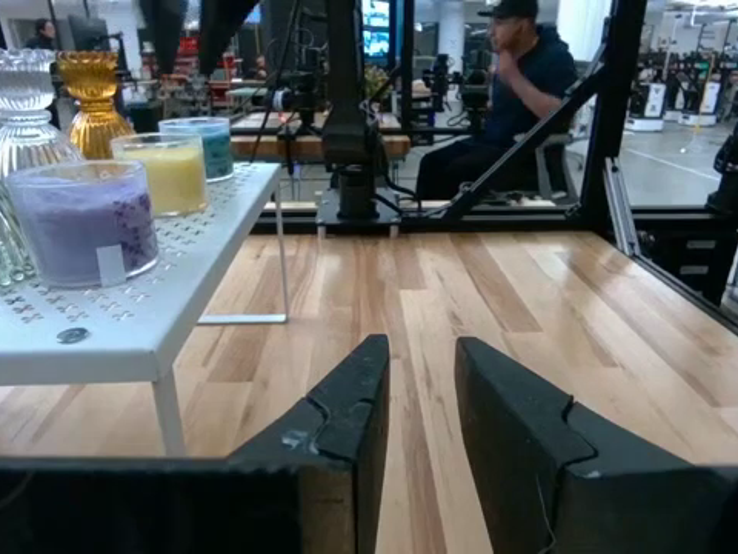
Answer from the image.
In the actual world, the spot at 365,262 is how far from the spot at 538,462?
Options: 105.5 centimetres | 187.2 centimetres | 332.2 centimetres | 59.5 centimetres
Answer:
59.5 centimetres
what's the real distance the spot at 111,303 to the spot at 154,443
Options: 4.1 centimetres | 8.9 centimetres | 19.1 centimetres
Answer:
19.1 centimetres
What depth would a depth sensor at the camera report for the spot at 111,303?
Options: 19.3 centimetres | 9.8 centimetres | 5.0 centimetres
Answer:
19.3 centimetres
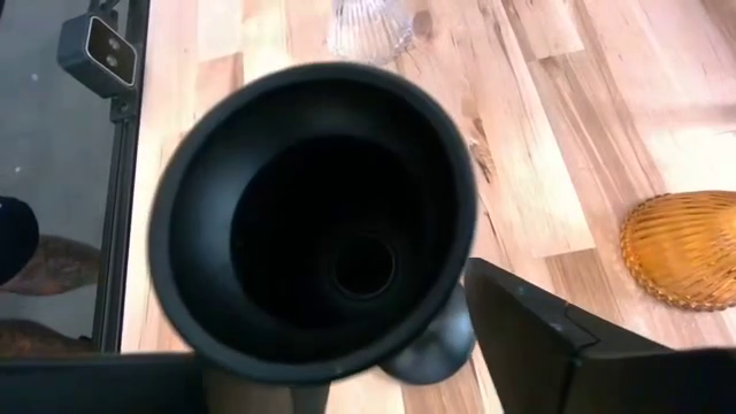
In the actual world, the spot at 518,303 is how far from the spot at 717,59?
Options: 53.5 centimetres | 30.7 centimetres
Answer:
30.7 centimetres
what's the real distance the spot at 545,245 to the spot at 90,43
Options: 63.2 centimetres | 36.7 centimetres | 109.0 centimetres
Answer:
36.7 centimetres
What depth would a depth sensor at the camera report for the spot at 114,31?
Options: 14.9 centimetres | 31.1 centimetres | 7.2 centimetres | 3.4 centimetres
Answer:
31.1 centimetres
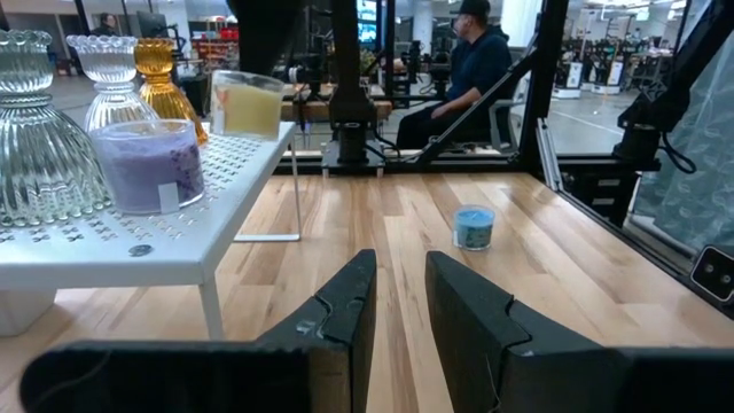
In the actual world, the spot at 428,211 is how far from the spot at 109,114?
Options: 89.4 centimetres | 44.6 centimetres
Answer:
44.6 centimetres
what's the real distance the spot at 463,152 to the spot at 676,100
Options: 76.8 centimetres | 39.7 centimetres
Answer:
39.7 centimetres
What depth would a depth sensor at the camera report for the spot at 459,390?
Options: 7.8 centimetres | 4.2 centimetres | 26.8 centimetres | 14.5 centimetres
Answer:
7.8 centimetres
